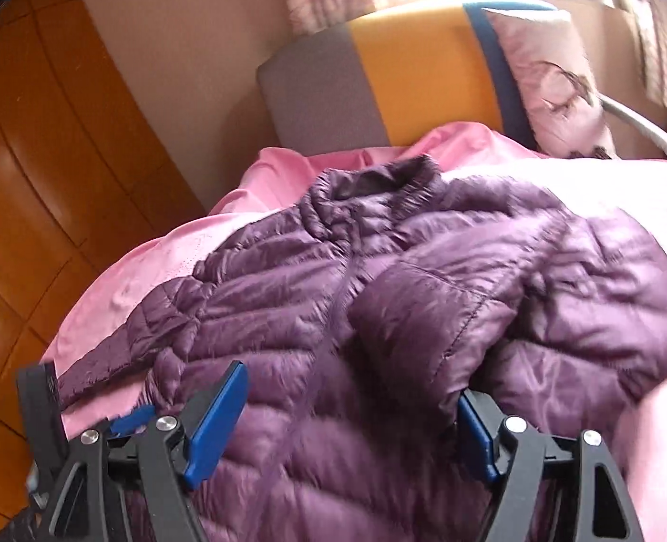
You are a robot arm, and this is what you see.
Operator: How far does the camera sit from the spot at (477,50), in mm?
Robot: 674
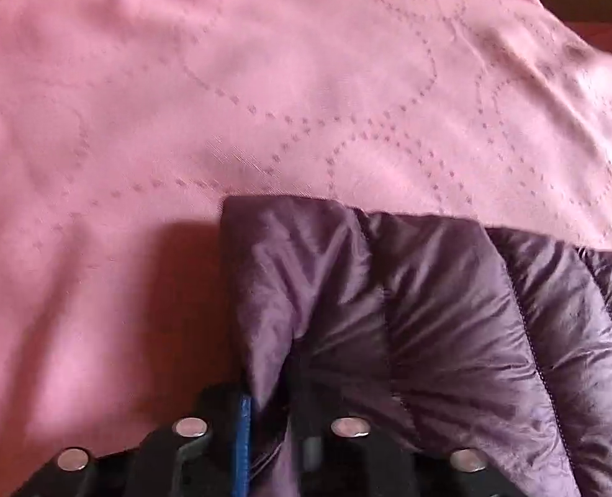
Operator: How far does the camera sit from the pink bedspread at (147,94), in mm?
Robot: 177
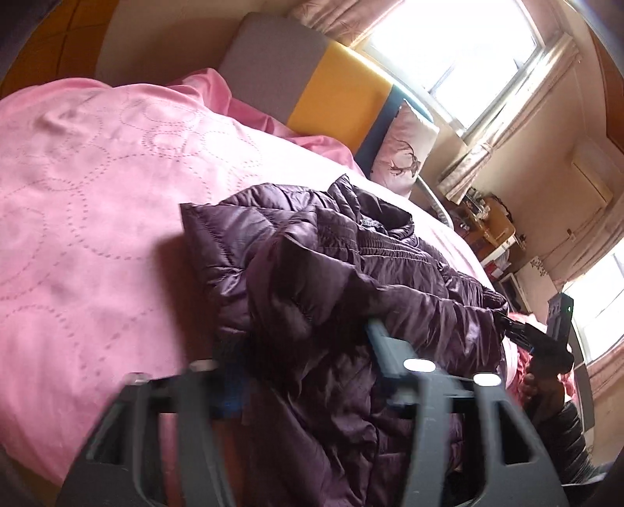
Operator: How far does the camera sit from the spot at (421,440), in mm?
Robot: 42
